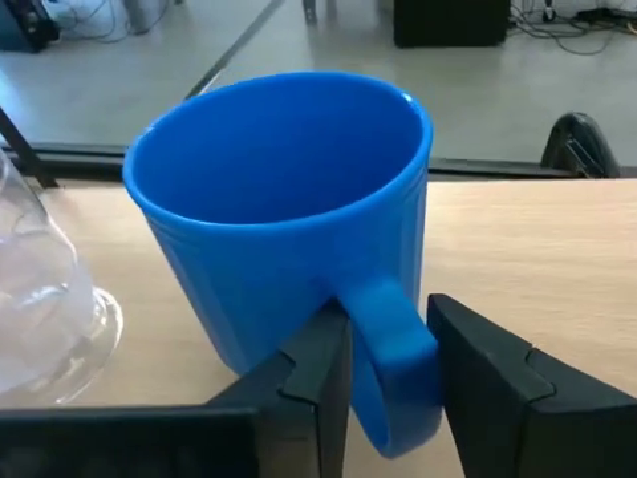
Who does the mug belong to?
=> I can't tell from the photo who owns the mug.
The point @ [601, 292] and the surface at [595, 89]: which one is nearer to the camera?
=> the point @ [601, 292]
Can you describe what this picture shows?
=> A dark gripper holds a blue mug by its handle over a light wooden table, with a clear glass object at the left and a grey floor with cables in the background.
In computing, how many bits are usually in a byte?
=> A byte usually has eight bits.
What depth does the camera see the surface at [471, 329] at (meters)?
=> roughly 0.081 m
